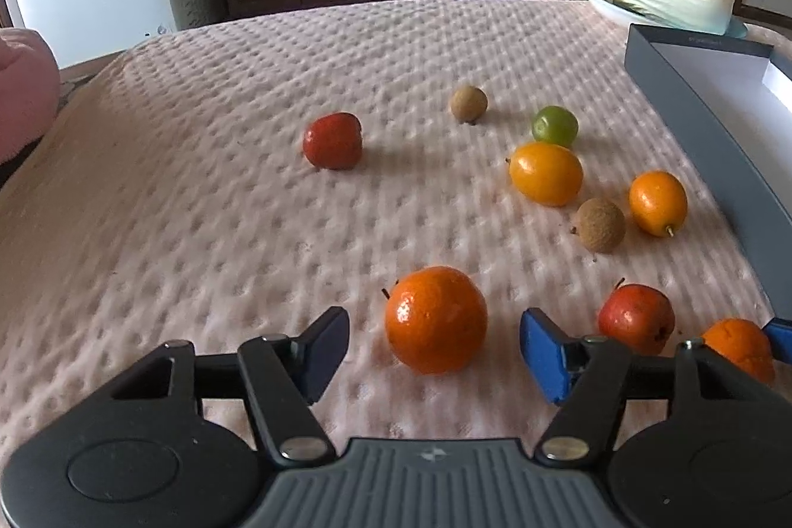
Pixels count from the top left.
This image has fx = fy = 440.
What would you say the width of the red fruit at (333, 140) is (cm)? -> ~3.4 centimeters
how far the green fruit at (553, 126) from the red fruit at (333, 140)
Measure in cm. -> ~12.8 centimeters
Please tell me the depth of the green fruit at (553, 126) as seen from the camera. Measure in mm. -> ~253 millimeters
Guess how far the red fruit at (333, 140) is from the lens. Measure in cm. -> ~24.0 centimeters
